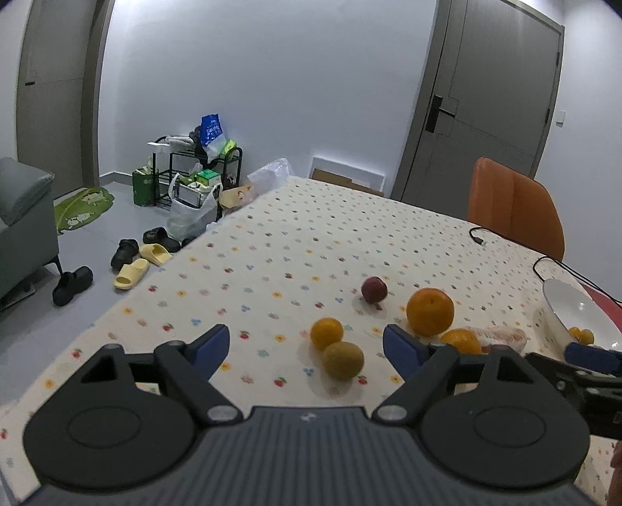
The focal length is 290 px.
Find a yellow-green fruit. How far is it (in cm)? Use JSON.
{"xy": [342, 359], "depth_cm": 17.6}
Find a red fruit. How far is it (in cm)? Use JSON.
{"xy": [374, 290], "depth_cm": 25.4}
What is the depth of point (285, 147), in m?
1.717
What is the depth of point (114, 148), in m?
2.007
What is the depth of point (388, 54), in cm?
130.8
